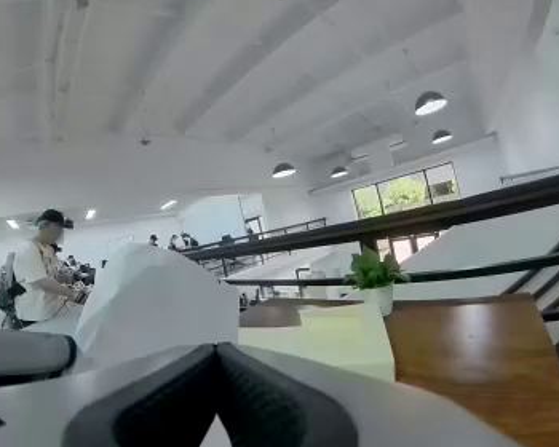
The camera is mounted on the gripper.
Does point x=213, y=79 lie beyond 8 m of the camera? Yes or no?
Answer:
no
